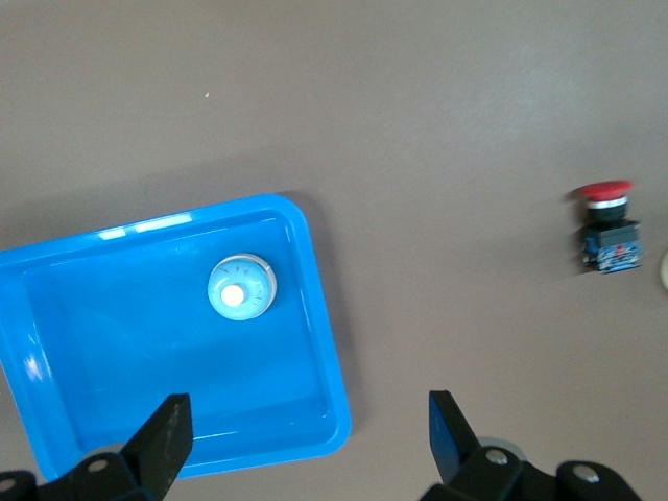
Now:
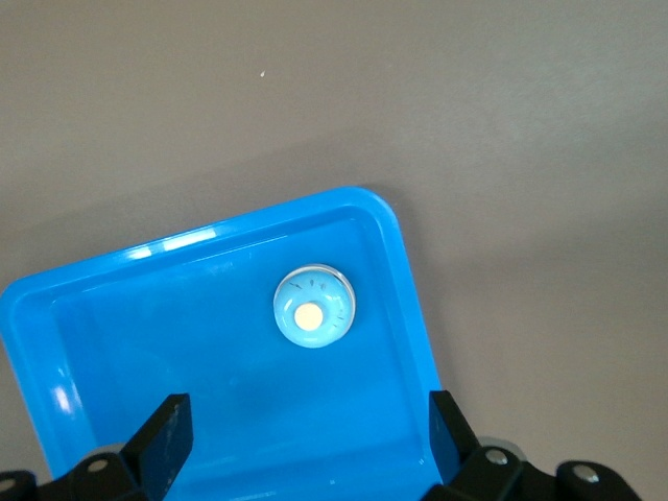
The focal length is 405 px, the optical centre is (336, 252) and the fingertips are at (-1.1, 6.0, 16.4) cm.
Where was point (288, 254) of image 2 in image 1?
[223, 243]
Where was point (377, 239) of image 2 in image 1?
[291, 238]
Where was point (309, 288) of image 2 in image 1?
[234, 273]
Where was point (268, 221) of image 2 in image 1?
[206, 218]
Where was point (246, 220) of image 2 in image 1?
[188, 216]
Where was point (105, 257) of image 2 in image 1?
[71, 238]
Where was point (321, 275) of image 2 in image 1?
[246, 263]
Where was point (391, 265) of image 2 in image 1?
[301, 258]
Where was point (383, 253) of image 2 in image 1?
[296, 248]
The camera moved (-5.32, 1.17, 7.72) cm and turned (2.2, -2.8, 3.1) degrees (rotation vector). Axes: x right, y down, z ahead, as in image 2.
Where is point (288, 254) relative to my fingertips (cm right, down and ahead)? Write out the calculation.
Match in image 1: (223, 243)
Lens distortion: small
Corrected for the turn = (223, 243) rotated by (-2.2, 2.8, -3.1) degrees = (244, 264)
Parallax in x = 244 - 288 = -44 px
Pixels from centre = 244 - 336 = -92 px
Depth = (focal length * move right - pixels from centre * move ahead) / parallax = (405 * (-5.32) - (-92) * 7.72) / (-44) = (-2154.6 - (-710.24)) / (-44) = -1444.36 / (-44) = 32.8 cm
Right of the camera = (x - centre x) * depth / focal length = (288 - 336) * 32.8 / 405 = -3.9 cm
Down from the camera = (y - centre y) * depth / focal length = (254 - 252) * 32.8 / 405 = 0.2 cm
From the fingertips = (right, down, depth) - fingertips = (-3.9, 0.2, 32.8) - (-1.1, 6.0, 16.4) = (-2.8, -5.8, 16.4) cm
If I closed now, would that point be between the fingertips? no
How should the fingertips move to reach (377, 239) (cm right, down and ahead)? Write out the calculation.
Match in image 1: (291, 238)
Lens distortion: small
Corrected for the turn = (291, 238) rotated by (-2.2, 2.8, -3.1) degrees = (311, 255)
Parallax in x = 311 - 377 = -66 px
Pixels from centre = 311 - 336 = -25 px
Depth = (focal length * move right - pixels from centre * move ahead) / parallax = (405 * (-5.32) - (-25) * 7.72) / (-66) = (-2154.6 - (-193)) / (-66) = -1961.6 / (-66) = 29.7 cm
Right of the camera = (x - centre x) * depth / focal length = (377 - 336) * 29.7 / 405 = 3.0 cm
Down from the camera = (y - centre y) * depth / focal length = (239 - 252) * 29.7 / 405 = -1.0 cm
From the fingertips = (right, down, depth) - fingertips = (3.0, -1.0, 29.7) - (-1.1, 6.0, 16.4) = (4.1, -7.0, 13.3) cm
If I closed now, would that point be between the fingertips? no
